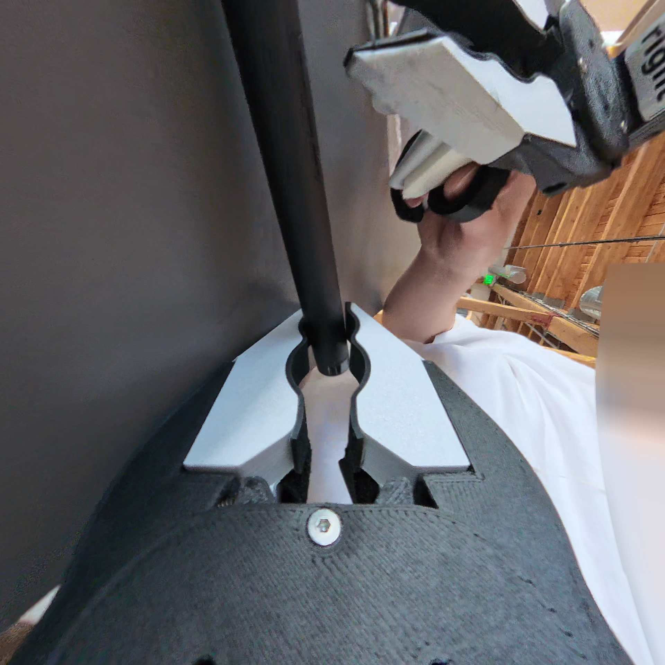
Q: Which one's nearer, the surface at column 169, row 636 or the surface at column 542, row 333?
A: The surface at column 169, row 636.
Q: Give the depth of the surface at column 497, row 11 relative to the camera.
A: 10.3 cm.
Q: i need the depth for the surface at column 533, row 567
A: 4.8 cm.
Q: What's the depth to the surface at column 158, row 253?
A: 6.7 cm.
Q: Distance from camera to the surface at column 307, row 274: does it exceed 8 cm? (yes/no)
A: Yes.
